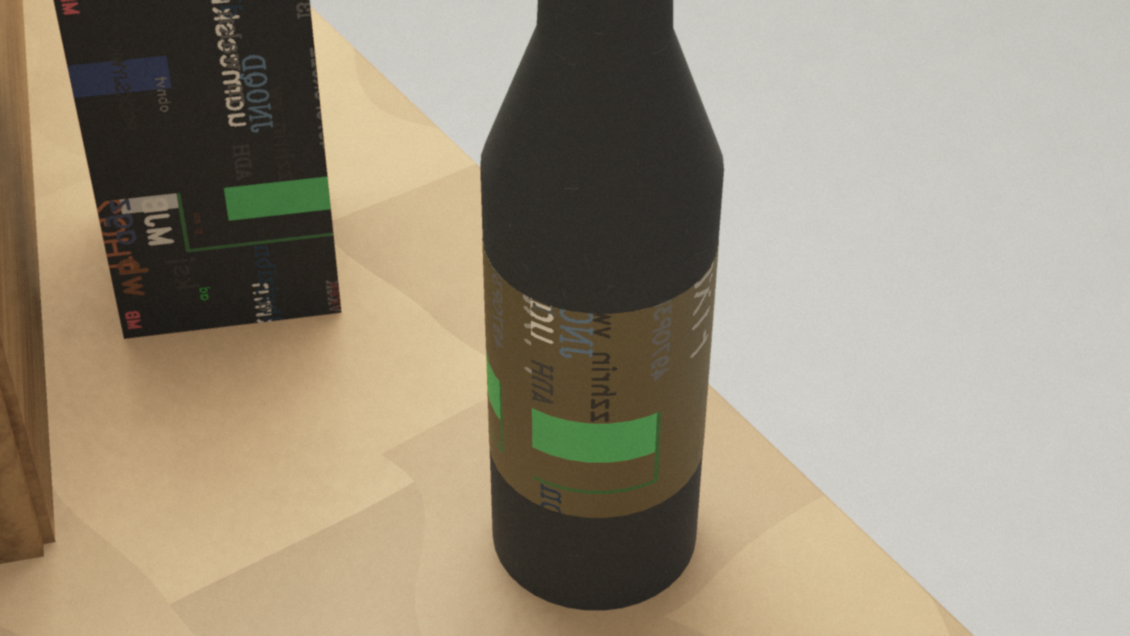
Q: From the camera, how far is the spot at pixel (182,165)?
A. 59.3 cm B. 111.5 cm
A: A. 59.3 cm
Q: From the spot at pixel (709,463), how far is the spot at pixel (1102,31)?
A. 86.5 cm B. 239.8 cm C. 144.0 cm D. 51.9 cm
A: C. 144.0 cm
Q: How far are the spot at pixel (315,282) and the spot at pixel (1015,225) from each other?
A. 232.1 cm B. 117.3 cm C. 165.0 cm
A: B. 117.3 cm
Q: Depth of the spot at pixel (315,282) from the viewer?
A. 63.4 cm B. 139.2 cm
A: A. 63.4 cm
